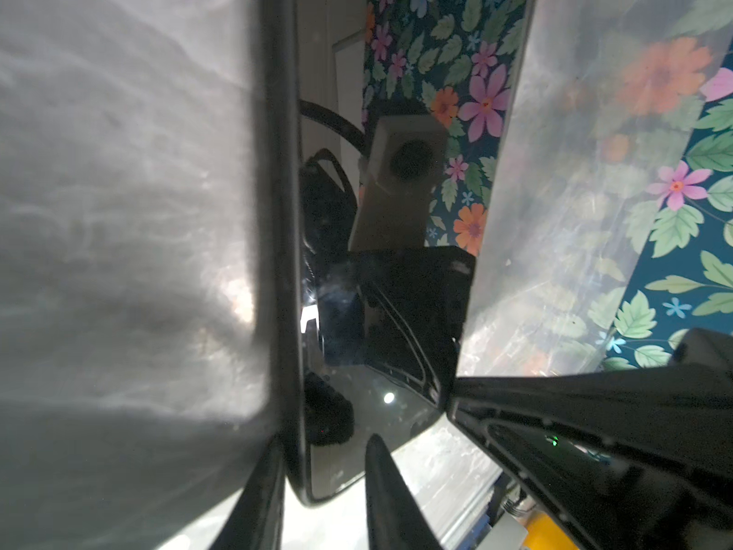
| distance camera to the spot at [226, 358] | 3 in |
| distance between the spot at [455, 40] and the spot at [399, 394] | 4 in |
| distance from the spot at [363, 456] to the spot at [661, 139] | 16 in |
